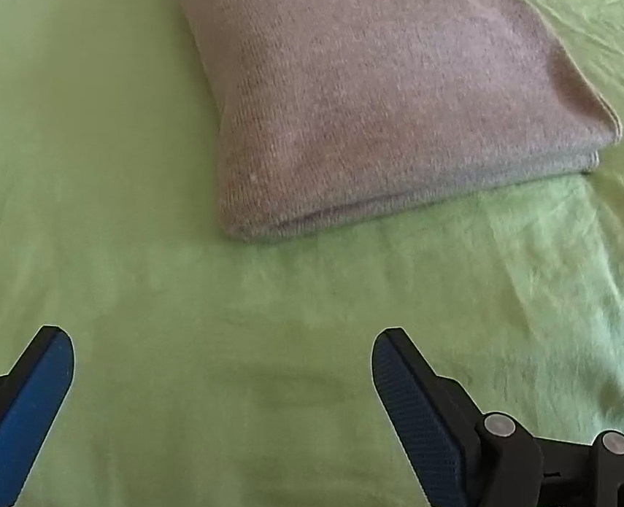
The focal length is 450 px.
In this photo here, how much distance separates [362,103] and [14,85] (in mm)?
232

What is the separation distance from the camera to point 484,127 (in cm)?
20.3

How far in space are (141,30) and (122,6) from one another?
4.0 centimetres

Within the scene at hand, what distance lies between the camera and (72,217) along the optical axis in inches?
7.69

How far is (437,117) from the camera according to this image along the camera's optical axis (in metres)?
0.195

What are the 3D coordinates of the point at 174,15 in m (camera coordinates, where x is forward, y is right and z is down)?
(0.271, -0.092, -0.167)

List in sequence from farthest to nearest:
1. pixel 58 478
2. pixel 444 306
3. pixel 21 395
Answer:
pixel 444 306, pixel 58 478, pixel 21 395

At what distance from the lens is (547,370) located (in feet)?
0.594

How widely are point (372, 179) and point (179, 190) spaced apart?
0.092 meters

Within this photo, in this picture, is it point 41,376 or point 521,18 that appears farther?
point 521,18

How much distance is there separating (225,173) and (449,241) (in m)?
0.109

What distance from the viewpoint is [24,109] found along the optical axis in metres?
0.228

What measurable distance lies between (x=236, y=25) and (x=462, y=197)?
14.2 centimetres

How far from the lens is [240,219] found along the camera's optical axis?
0.564 feet

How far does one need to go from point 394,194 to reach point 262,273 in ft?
0.214

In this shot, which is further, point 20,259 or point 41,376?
point 20,259

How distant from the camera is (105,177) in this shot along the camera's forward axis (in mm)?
207

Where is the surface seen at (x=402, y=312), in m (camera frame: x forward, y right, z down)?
(0.187, 0.039, 0.025)

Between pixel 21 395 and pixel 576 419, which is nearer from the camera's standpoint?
pixel 21 395

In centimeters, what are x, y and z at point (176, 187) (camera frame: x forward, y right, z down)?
(20.7, -6.5, -3.2)

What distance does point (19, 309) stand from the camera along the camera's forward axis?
170 millimetres

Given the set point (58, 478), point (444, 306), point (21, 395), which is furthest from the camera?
point (444, 306)

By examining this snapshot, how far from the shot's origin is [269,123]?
0.587 ft
